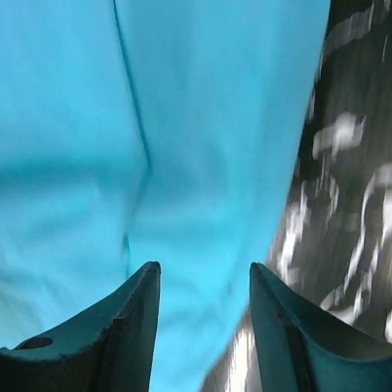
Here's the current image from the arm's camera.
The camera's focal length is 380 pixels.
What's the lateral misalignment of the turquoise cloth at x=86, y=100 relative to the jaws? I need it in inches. left by 2.1
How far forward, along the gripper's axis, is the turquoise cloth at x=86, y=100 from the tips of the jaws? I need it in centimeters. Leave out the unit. 7.4
